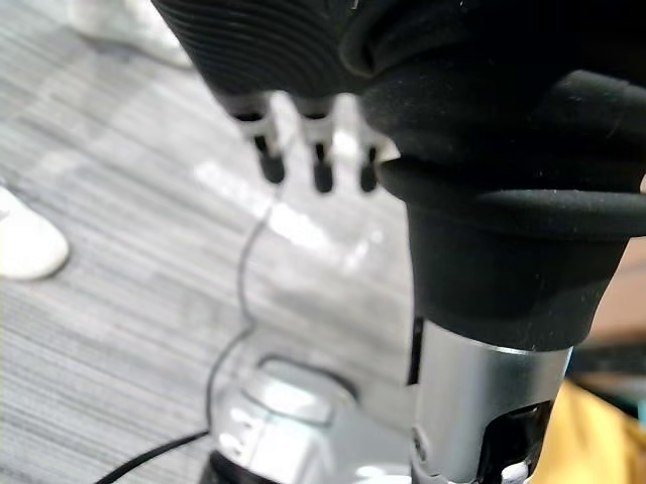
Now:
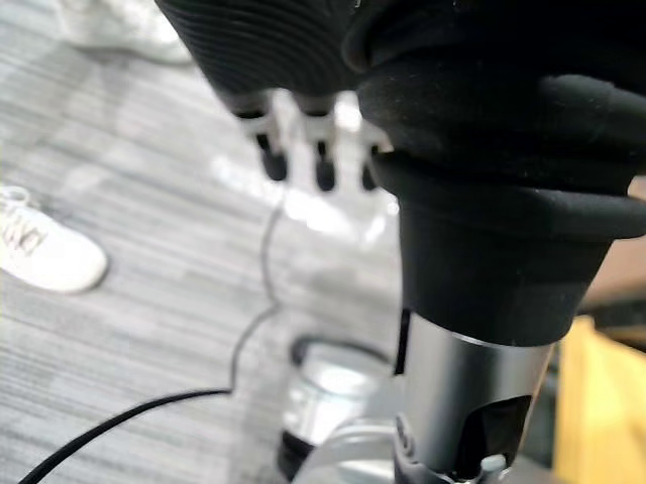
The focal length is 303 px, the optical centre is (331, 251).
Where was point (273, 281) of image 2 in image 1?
[248, 294]
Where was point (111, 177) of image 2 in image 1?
[91, 166]
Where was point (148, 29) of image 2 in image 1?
[158, 30]
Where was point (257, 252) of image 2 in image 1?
[235, 262]
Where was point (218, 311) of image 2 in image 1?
[184, 319]
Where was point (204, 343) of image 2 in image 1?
[162, 353]
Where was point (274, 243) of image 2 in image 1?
[254, 255]
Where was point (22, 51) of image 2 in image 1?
[22, 29]
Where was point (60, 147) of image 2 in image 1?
[41, 127]
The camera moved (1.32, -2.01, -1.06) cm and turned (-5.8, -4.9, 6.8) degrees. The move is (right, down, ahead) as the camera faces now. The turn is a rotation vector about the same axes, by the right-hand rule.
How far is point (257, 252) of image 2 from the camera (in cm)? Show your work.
Match in image 1: (235, 262)
Lens distortion: small
With the camera's turn undone = (235, 262) rotated by (5.8, 4.9, -6.8) degrees = (263, 241)
Parallax in y = 241 − 252 = -11 px
Pixels from centre = 241 − 251 = -10 px
Depth = (focal length × move down − pixels from centre × move ahead) ÷ parallax = (303 × (-2.01) − (-10) × (-1.06)) ÷ (-11) = (-609.03 − 10.6) ÷ (-11) = -619.63 ÷ (-11) = 56.3 cm
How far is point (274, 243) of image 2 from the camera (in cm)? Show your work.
Match in image 1: (254, 255)
Lens distortion: small
With the camera's turn undone = (254, 255) rotated by (5.8, 4.9, -6.8) degrees = (280, 232)
Parallax in y = 232 − 243 = -11 px
Pixels from centre = 232 − 251 = -19 px
Depth = (focal length × move down − pixels from centre × move ahead) ÷ parallax = (303 × (-2.01) − (-19) × (-1.06)) ÷ (-11) = (-609.03 − 20.14) ÷ (-11) = -629.17 ÷ (-11) = 57.2 cm
